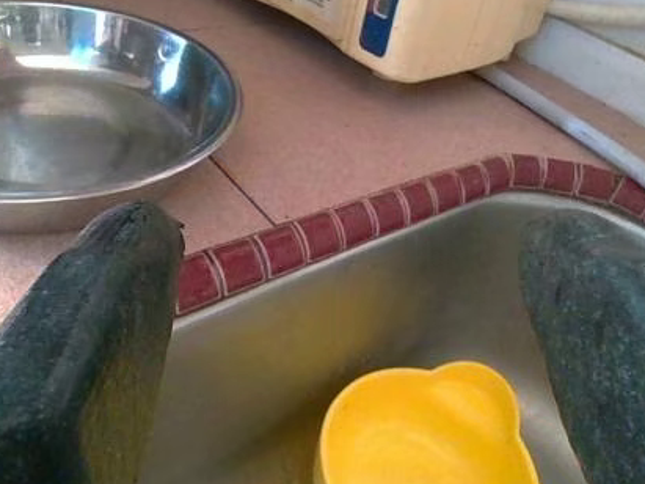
Prompt: Estimate depth: the spot at pixel column 408, row 299. Use millimetres.
Response: Approximately 322 mm

Prompt: Give me the range from the camera to the spot at pixel column 66, row 93. Use millimetres.
Response: Approximately 291 mm

Prompt: How far is the spot at pixel column 517, row 458 from me, looking through this camera (millimetres)?
Response: Approximately 318 mm

Prompt: How far back from the lens is the spot at pixel column 639, row 483 (millimetres)?
Response: Approximately 68 mm

Prompt: Find the depth of the spot at pixel column 397, row 266. Use millimetres.
Response: Approximately 297 mm

